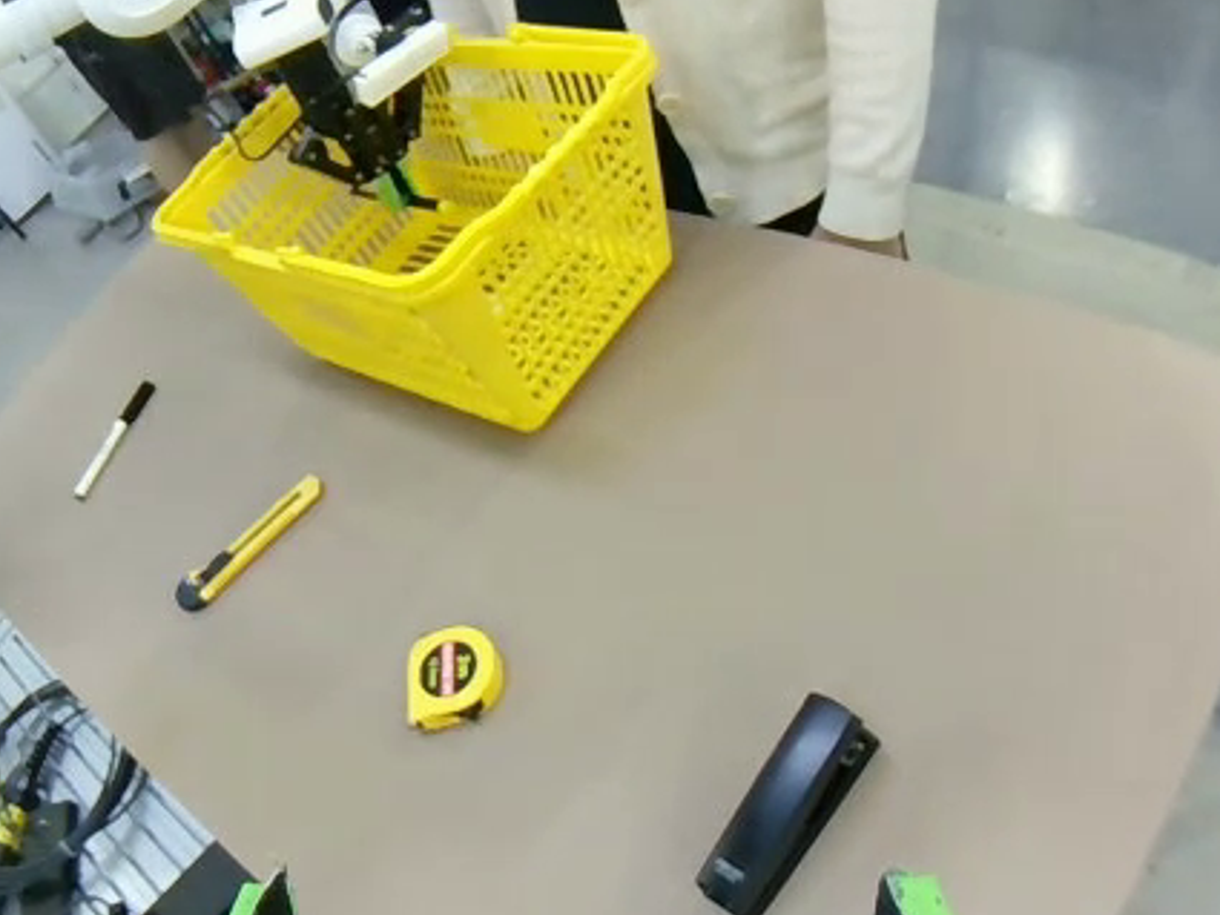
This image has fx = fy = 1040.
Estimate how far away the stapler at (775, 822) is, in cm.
50.4
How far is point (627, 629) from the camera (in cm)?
62.7
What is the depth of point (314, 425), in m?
0.83
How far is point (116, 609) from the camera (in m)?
0.81
